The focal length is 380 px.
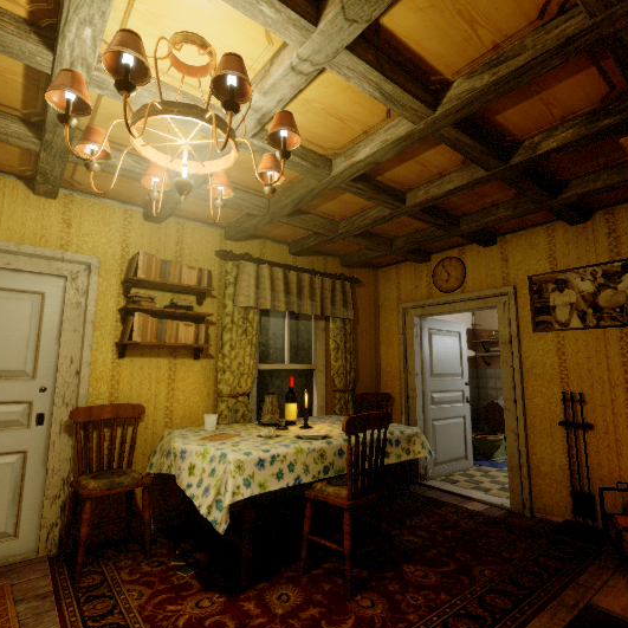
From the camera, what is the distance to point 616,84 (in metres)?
2.03

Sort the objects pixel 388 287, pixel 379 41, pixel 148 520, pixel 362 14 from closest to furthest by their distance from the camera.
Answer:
1. pixel 362 14
2. pixel 379 41
3. pixel 148 520
4. pixel 388 287

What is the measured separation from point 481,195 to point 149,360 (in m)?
3.32

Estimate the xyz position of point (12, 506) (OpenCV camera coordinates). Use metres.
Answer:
(-2.25, 1.44, 2.80)

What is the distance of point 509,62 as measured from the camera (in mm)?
1782

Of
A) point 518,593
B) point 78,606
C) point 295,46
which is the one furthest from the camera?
point 518,593

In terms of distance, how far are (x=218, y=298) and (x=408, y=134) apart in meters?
2.49

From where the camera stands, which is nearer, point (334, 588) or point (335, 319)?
point (334, 588)

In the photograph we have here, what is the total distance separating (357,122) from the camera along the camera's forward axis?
7.68 ft

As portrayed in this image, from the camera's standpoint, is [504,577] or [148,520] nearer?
[504,577]

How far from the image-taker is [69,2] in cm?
144

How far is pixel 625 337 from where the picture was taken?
3319mm

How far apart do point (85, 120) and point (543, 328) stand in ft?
13.8

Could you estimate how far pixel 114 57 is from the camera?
130cm

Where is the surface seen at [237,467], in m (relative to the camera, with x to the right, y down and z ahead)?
(-0.48, 0.96, 2.36)

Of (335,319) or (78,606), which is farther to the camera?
(335,319)

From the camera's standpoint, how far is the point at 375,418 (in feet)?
8.82

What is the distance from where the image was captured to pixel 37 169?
2668 mm

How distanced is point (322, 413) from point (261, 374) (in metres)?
0.95

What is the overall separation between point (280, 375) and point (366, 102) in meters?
3.04

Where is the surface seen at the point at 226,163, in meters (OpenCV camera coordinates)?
(-0.44, -0.75, 1.89)

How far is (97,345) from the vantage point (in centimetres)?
321

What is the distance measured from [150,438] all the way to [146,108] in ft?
9.26
